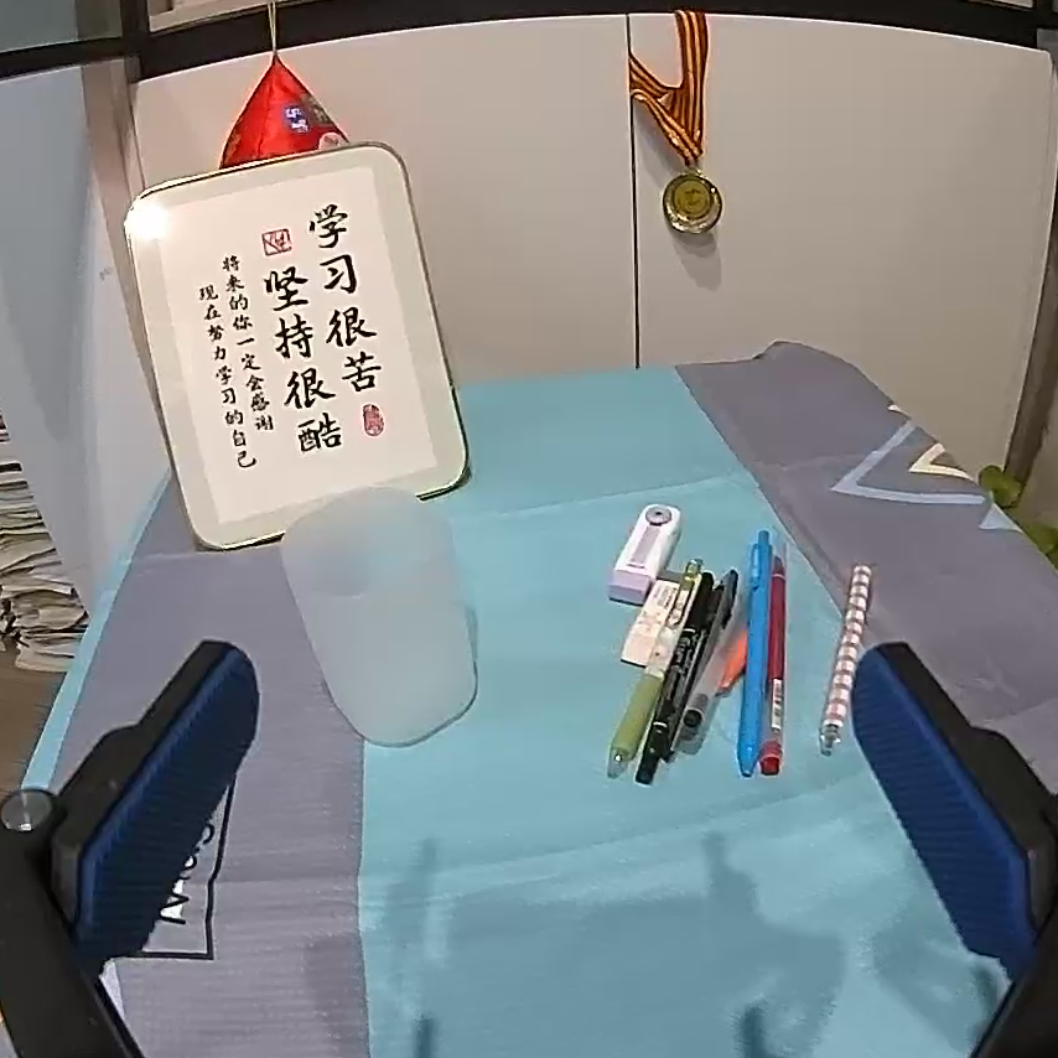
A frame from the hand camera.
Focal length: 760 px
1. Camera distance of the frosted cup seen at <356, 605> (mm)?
Maybe 280 mm.
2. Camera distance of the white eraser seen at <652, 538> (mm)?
Maybe 429 mm.
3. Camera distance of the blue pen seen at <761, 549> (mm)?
Maybe 391 mm.
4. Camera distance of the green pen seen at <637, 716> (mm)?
Maybe 325 mm.
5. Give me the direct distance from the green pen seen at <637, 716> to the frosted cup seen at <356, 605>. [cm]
Just about 13.6 cm.
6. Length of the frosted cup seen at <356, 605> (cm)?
11.4 cm, roughly.
